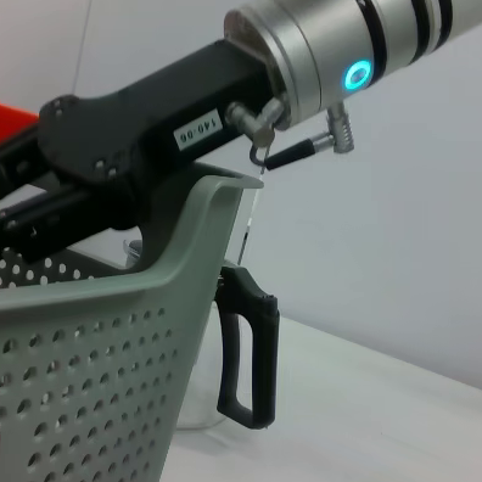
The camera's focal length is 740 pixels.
Work out how long the black handle @ (237, 296) is. Measure in m.
Answer:
0.106
